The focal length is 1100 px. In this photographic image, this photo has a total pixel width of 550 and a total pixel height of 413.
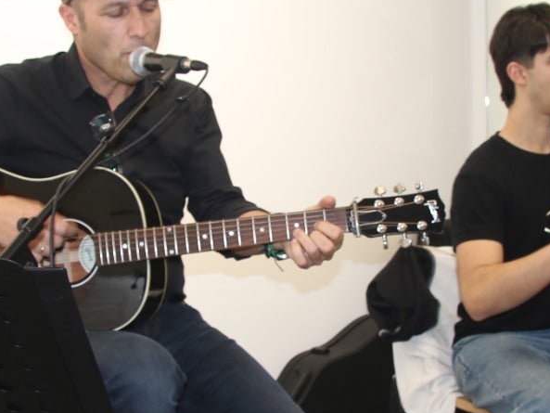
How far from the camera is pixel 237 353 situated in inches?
84.7

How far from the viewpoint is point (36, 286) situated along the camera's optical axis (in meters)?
1.24

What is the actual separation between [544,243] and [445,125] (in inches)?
67.7

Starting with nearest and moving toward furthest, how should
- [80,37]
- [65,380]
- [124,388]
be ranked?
[65,380] → [124,388] → [80,37]

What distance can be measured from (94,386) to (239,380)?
78 centimetres

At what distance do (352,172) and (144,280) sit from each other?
1.88m

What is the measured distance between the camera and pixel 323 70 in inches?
145

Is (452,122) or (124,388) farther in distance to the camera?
(452,122)

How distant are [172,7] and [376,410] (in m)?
1.42

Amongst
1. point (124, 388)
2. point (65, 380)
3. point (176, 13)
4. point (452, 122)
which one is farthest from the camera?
point (452, 122)

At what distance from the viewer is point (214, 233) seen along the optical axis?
2.01 metres

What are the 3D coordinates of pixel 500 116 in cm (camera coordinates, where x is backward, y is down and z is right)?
(-431, -35, 88)

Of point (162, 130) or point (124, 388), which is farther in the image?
point (162, 130)

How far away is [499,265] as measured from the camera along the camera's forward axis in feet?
8.05

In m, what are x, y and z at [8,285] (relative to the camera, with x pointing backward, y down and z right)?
(-1.25, 0.09, -0.30)

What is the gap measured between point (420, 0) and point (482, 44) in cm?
38

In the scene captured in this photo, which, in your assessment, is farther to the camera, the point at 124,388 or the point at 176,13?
the point at 176,13

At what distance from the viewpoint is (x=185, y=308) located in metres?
2.19

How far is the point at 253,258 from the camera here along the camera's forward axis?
3.45 m

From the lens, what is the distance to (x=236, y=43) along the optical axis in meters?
3.36

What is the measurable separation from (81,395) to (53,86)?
1.04 metres

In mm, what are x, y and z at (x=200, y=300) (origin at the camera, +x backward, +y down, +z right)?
(-3256, 279, -220)

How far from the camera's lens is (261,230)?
204cm
